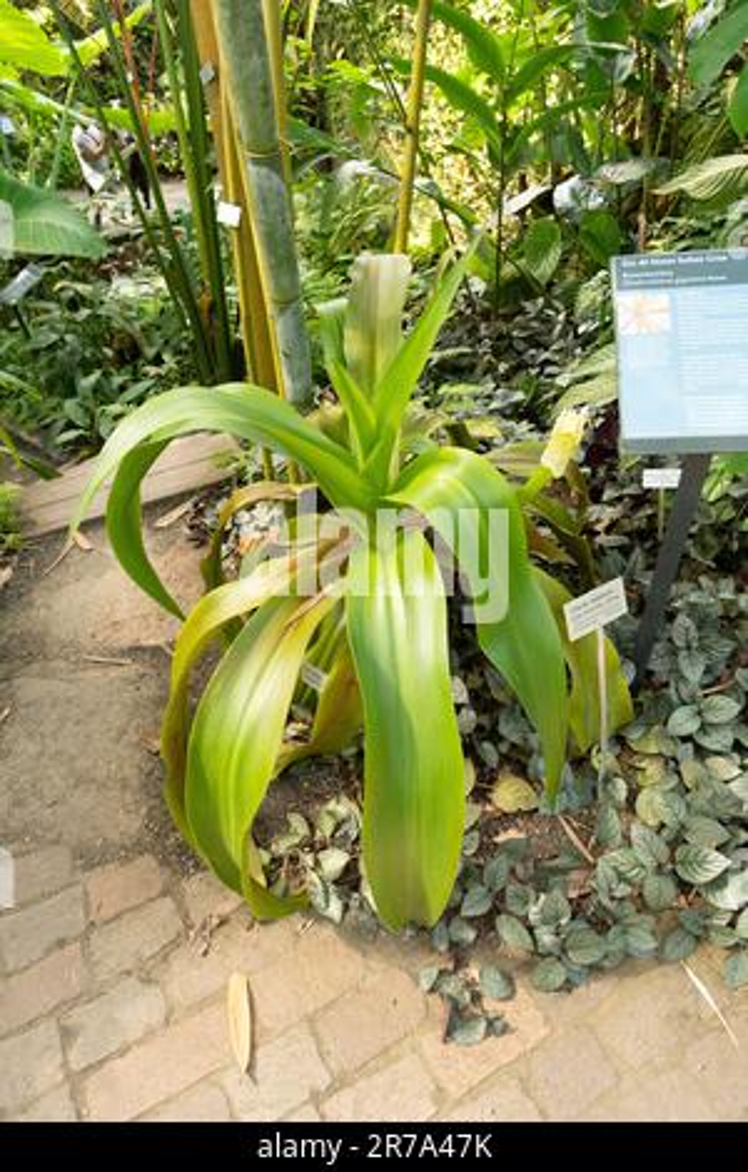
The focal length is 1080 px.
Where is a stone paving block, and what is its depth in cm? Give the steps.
Position in the image: (158, 1068)
Edges: (88, 1110), (225, 1026)
Apparent size = √((225 − 88)² + (1110 − 1026)²) = 161 px
True size ≈ 20.8 cm
Distance from the camera = focal length × true size ÷ apparent size = 1080 × 20.8 ÷ 161 = 139.5 cm
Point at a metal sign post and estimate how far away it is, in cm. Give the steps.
Position in the image: (669, 562)
Edges: (634, 689), (699, 457)
Apparent size = √((699 − 634)² + (689 − 457)²) = 241 px
True size ≈ 32.1 cm
Distance from the camera = focal length × true size ÷ apparent size = 1080 × 32.1 ÷ 241 = 143.9 cm
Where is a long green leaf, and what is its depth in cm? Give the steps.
Position in the image: (407, 731)
Edges: (397, 537), (417, 921)
Apparent size = √((417 − 397)² + (921 − 537)²) = 385 px
True size ≈ 43.0 cm
Distance from the camera = focal length × true size ÷ apparent size = 1080 × 43.0 ÷ 385 = 120.6 cm
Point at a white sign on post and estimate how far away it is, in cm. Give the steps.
Position in the image: (589, 624)
Edges: (597, 587), (602, 779)
Apparent size = √((602 − 597)² + (779 − 587)²) = 192 px
True size ≈ 23.8 cm
Distance from the camera = focal length × true size ÷ apparent size = 1080 × 23.8 ÷ 192 = 133.9 cm
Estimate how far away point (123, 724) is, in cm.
178.4
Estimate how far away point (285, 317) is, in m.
1.47
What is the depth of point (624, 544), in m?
1.84
